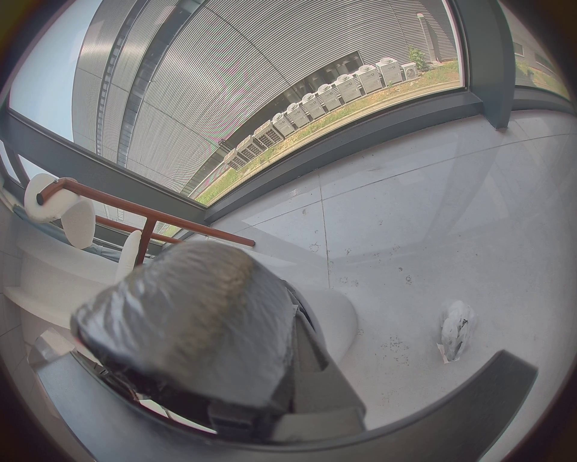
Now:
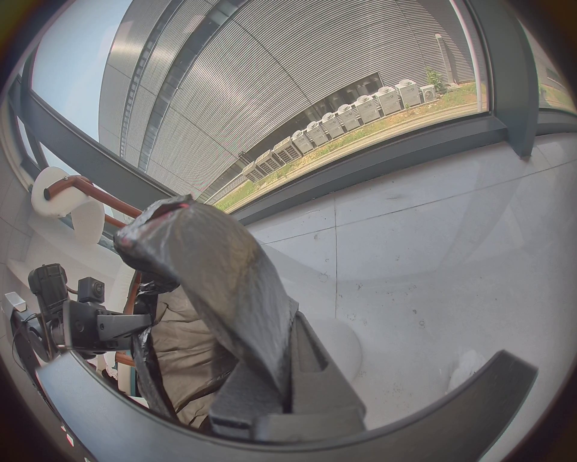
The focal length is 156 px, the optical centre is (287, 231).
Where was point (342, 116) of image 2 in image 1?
[322, 96]
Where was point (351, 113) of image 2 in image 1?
[332, 93]
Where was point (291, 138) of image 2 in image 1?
[271, 121]
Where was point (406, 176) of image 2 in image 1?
[384, 149]
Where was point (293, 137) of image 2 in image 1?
[273, 120]
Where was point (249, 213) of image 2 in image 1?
[237, 196]
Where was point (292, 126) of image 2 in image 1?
[272, 109]
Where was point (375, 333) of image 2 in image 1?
[367, 292]
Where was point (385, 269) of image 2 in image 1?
[370, 233]
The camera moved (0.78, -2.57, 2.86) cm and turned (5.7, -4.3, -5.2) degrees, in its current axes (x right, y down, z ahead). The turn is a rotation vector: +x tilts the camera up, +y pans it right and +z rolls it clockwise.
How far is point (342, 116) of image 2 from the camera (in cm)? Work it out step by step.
Match in image 1: (322, 96)
Lens distortion: too large to triangulate
Depth ≈ 37.5 cm
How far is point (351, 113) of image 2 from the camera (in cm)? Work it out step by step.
Match in image 1: (332, 93)
Lens distortion: too large to triangulate
Depth ≈ 36.2 cm
